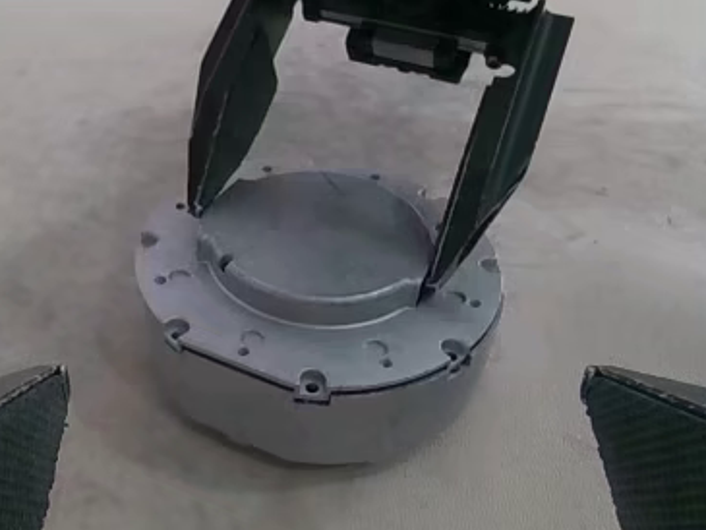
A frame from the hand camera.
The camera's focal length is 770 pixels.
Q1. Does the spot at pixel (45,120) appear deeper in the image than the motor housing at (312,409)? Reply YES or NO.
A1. YES.

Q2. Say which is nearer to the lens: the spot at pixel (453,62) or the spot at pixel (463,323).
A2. spot at pixel (463,323)

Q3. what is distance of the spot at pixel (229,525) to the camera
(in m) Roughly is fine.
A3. 0.18

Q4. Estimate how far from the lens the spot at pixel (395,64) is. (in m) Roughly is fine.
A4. 0.23

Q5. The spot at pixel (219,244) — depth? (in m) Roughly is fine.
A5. 0.19

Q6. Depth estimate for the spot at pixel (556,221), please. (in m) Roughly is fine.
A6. 0.30

